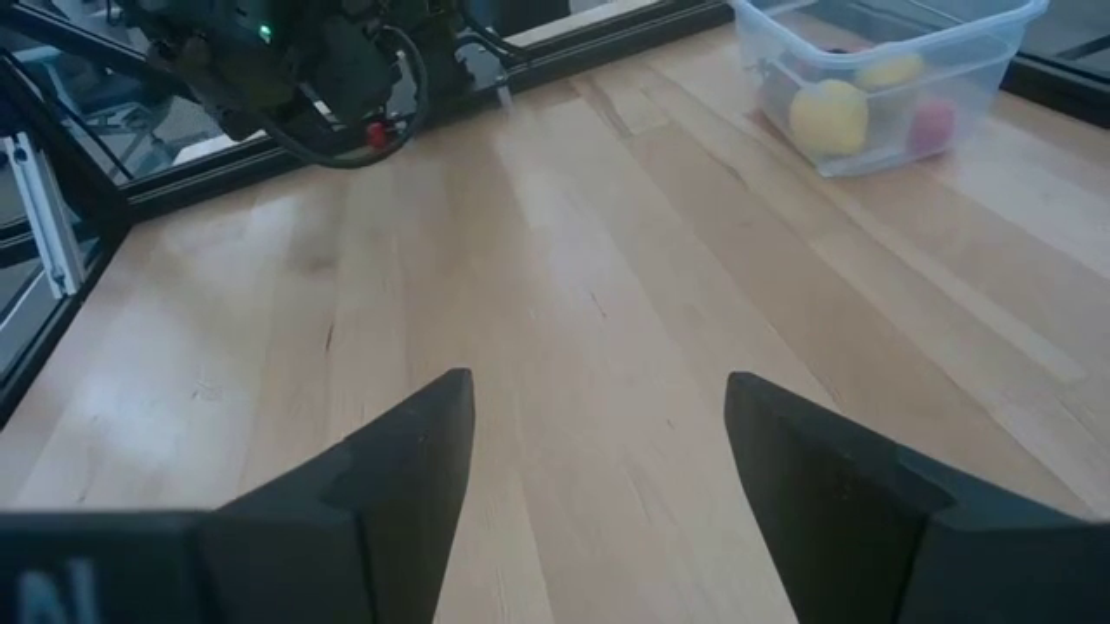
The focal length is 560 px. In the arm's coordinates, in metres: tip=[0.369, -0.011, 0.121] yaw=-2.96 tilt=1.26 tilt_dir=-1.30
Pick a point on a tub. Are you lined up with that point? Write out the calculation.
Tub: pixel (888, 77)
Where the gripper would land if lowered vertically: below the picture
Offset right in the picture ≈ 0.160 m
Offset up in the picture ≈ 0.241 m
Picture right, in the arm's axes = (cos(yaw), sin(yaw)) = (cos(-2.96), sin(-2.96)) = (-0.984, -0.181)
Picture up, in the arm's axes = (-sin(yaw), cos(yaw)) = (0.181, -0.984)
Move = offset right × picture right + offset up × picture up = 0.160 × (-0.984, -0.181) + 0.241 × (0.181, -0.984) = (-0.114, -0.266) m
Target = tip + move = (0.369, -0.011) + (-0.114, -0.266) = (0.255, -0.277) m
Length of the move = √((-0.114)² + (-0.266)²) = 0.289 m
Lined up (within 0.02 m)? 0.289 ≥ 0.02, so no
